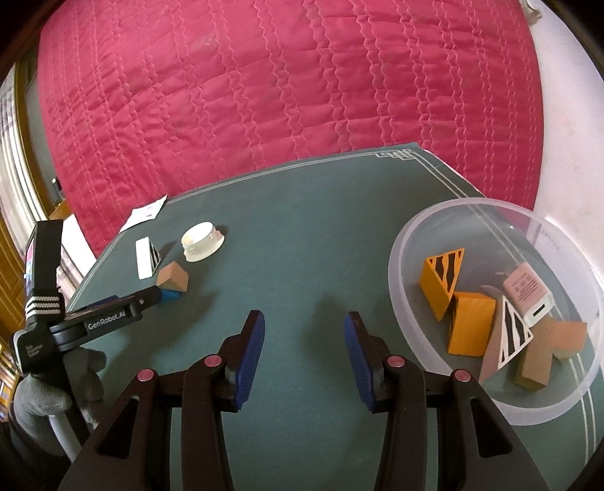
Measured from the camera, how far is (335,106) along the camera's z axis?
0.424 m

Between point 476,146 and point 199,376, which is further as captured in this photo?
point 476,146

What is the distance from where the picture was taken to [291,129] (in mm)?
461

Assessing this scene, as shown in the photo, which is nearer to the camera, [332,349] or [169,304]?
[332,349]

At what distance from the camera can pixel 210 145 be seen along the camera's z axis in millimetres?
480

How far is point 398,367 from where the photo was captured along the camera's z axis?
0.230 feet

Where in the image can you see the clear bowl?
(453, 362)

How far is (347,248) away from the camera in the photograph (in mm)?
240

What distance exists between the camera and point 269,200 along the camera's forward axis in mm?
371

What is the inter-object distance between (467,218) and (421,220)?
0.069 m

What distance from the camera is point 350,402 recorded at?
0.126 m

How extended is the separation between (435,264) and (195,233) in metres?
0.288

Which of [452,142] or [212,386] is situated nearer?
[212,386]

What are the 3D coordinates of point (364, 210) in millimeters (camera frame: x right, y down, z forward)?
(80, -58, 290)

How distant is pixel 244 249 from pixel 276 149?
12.28 inches

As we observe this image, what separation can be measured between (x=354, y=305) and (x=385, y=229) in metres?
0.108

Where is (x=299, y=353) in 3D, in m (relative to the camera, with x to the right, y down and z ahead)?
(-0.002, 0.073, 0.162)

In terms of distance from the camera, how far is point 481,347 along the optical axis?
117 mm

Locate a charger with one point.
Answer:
(527, 291)
